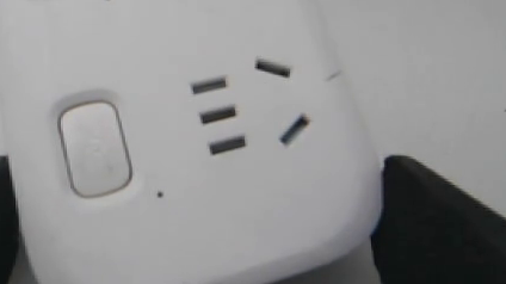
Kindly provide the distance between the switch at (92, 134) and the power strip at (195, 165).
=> 1.8 cm
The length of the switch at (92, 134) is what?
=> 1.6 cm
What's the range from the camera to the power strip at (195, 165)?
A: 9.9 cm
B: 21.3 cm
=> A
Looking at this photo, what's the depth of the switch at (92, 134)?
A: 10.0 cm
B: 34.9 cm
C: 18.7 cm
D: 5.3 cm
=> A
